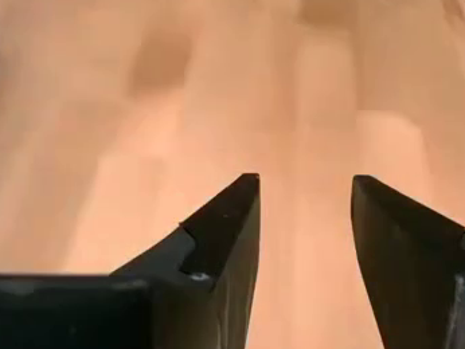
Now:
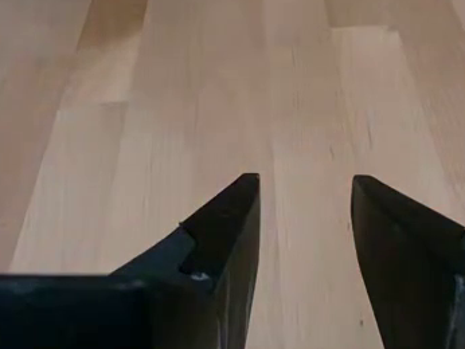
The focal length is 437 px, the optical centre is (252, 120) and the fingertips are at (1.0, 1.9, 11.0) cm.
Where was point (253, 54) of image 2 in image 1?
[284, 128]
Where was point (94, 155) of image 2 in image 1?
[132, 207]
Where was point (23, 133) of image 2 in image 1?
[68, 174]
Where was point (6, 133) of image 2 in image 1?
[52, 172]
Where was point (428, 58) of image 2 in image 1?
[445, 158]
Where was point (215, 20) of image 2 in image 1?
[252, 87]
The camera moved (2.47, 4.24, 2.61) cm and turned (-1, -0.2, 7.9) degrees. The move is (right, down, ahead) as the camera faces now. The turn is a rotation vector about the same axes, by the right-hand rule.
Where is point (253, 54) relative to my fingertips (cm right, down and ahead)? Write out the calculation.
Match in image 1: (284, 128)
Lens distortion: small
Corrected for the turn = (284, 128) rotated by (1, 0.2, -7.9) degrees = (286, 116)
Disparity in y = 116 - 54 = 62 px
Pixels from centre = 116 - 120 = -4 px
Depth = (focal length * move down - pixels from centre * move ahead) / disparity = (437 * 4.24 - (-4) * 2.61) / 62 = (1852.88 - (-10.44)) / 62 = 1863.32 / 62 = 30.1 cm
Right of the camera = (x - centre x) * depth / focal length = (253 - 252) * 30.1 / 437 = 0.1 cm
Down from the camera = (y - centre y) * depth / focal length = (54 - 120) * 30.1 / 437 = -4.5 cm
Offset = (right, down, depth) - fingertips = (0.1, -4.5, 30.1) - (1.0, 1.9, 11.0) = (-0.9, -6.4, 19.1) cm
Would the fingertips close on that exact spot? no
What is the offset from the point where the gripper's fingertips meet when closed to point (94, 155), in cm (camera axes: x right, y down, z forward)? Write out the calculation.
Match in image 1: (132, 207)
Lens distortion: small
Corrected for the turn = (132, 207) rotated by (1, 0.2, -7.9) degrees = (147, 215)
Disparity in y = 215 - 155 = 60 px
Pixels from centre = 215 - 120 = 95 px
Depth = (focal length * move down - pixels from centre * move ahead) / disparity = (437 * 4.24 - 95 * 2.61) / 60 = (1852.88 - 247.95) / 60 = 1604.93 / 60 = 26.7 cm
Right of the camera = (x - centre x) * depth / focal length = (94 - 252) * 26.7 / 437 = -9.7 cm
Down from the camera = (y - centre y) * depth / focal length = (155 - 120) * 26.7 / 437 = 2.1 cm
Offset = (right, down, depth) - fingertips = (-9.7, 2.1, 26.7) - (1.0, 1.9, 11.0) = (-10.7, 0.2, 15.7) cm
Would the fingertips close on that exact spot? no
